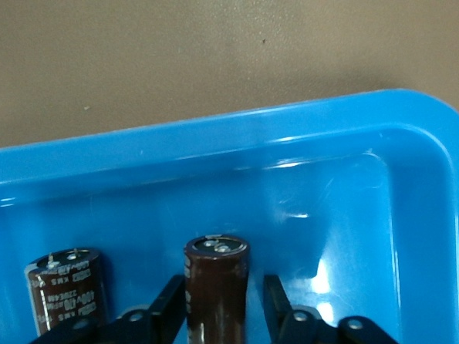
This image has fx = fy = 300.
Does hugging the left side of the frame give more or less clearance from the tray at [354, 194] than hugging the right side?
more

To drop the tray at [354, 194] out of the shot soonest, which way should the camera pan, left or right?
left

